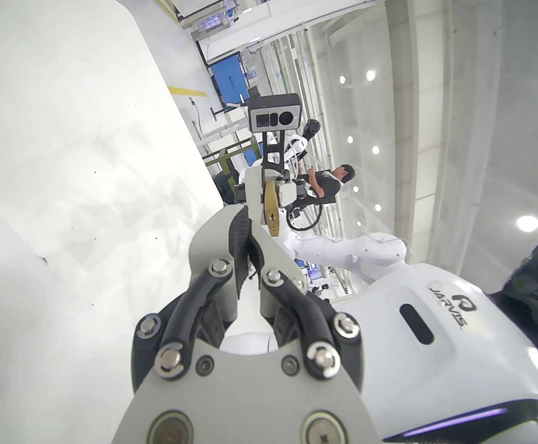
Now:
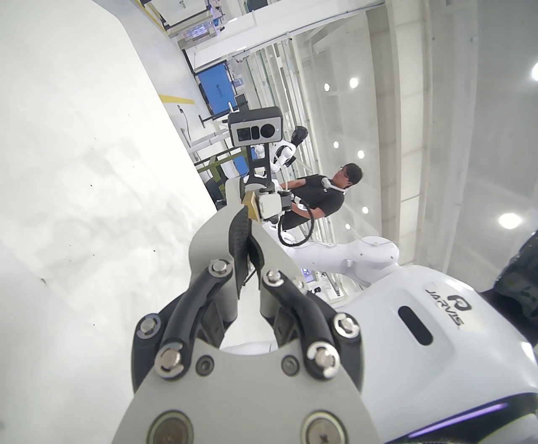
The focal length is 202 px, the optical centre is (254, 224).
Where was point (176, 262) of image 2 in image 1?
[179, 251]
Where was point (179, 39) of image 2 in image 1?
[193, 30]
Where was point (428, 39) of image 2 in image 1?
[449, 32]
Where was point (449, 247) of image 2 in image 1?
[463, 249]
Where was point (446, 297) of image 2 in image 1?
[451, 297]
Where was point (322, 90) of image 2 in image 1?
[337, 82]
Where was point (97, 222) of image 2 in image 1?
[100, 207]
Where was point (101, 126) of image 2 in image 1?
[108, 115]
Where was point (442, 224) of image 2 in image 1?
[458, 225]
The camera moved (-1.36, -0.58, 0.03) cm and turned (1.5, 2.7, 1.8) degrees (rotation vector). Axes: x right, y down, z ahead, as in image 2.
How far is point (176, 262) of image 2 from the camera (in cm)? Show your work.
Match in image 1: (179, 251)
Lens distortion: small
Without the rotation = (179, 251) rotated by (-1.5, -2.7, -1.8) degrees = (169, 260)
Shift in x = 169 - 176 = -7 px, too small to triangulate
Depth ≈ 35.5 cm
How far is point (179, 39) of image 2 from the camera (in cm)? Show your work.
Match in image 1: (193, 30)
Lens distortion: too large to triangulate
Depth ≈ 431.8 cm
